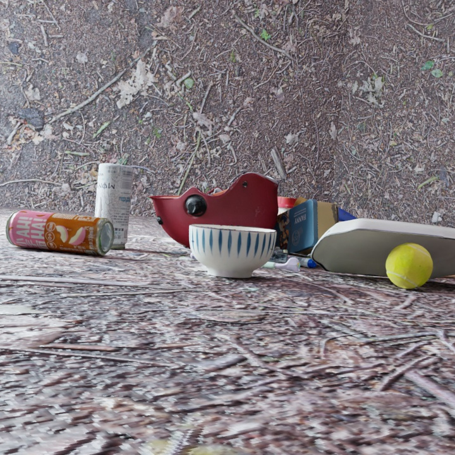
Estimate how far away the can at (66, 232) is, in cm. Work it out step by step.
Opposite edges: (6, 226), (114, 237)
Real size ≈ 16.5 cm
Apparent size = √((114 − 6)² + (237 − 226)²) = 109 px
Focal length ≈ 580 px
Depth = focal length × real size / apparent size = 580 × 16.5 / 109 = 87.8 cm
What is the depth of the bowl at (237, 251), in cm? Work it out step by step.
Opposite edges: (188, 240), (275, 246)
Real size ≈ 11.6 cm
Apparent size = √((275 − 188)² + (246 − 240)²) = 87 px
Depth = focal length × real size / apparent size = 580 × 11.6 / 87 = 77.3 cm
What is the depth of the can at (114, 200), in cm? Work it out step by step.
Opposite edges: (120, 164), (112, 248)
Real size ≈ 14.8 cm
Apparent size = √((120 − 112)² + (248 − 164)²) = 84 px
Depth = focal length × real size / apparent size = 580 × 14.8 / 84 = 102.2 cm
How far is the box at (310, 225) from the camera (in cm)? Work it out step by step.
Opposite edges: (277, 220), (338, 220)
Real size ≈ 11.2 cm
Apparent size = 338 − 277 = 61 px
Depth = focal length × real size / apparent size = 580 × 11.2 / 61 = 106.5 cm
